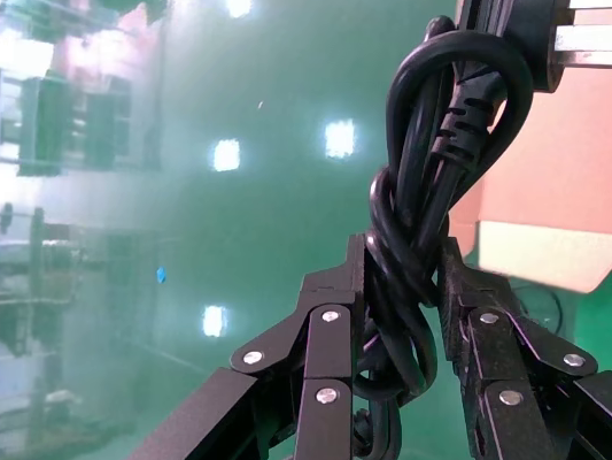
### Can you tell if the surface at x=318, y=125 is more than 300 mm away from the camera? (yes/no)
Yes.

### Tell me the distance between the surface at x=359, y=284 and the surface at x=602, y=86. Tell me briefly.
347 mm

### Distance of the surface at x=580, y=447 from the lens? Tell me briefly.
96 mm.

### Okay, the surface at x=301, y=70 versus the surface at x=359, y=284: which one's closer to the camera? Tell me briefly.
The surface at x=359, y=284, by the look of it.

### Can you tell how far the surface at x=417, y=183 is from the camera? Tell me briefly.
Roughly 143 mm.

